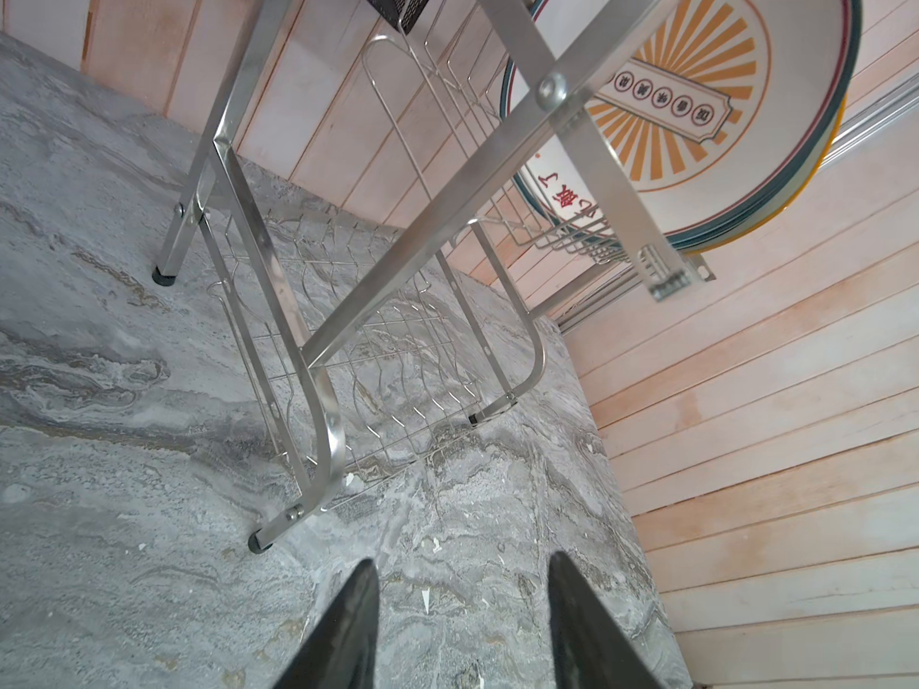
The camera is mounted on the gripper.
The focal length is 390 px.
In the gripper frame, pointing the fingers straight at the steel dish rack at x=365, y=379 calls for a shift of 11 centimeters left and 14 centimeters down.
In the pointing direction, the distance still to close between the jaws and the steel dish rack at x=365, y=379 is 32 centimeters.
